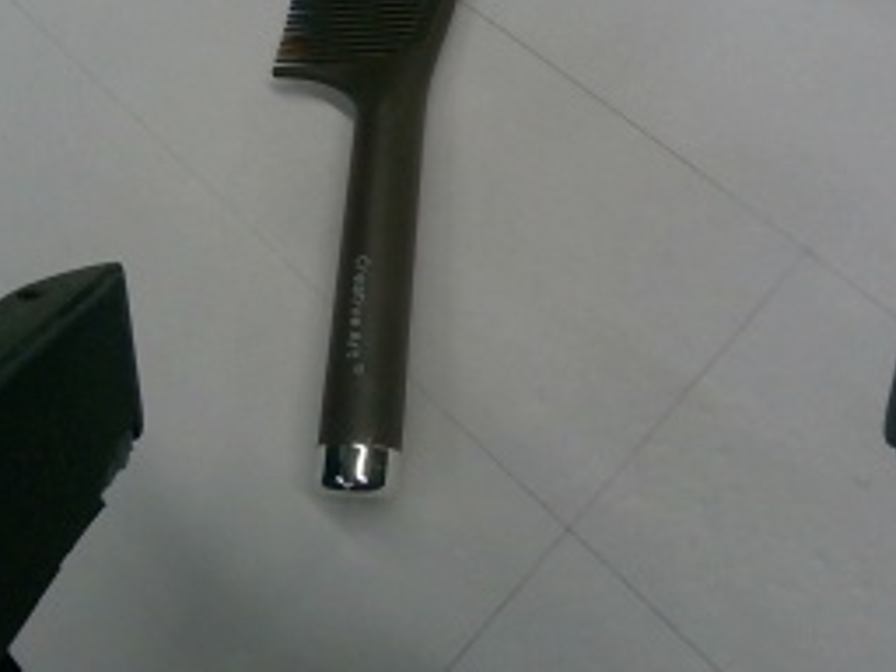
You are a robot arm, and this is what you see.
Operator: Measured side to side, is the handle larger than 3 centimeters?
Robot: no
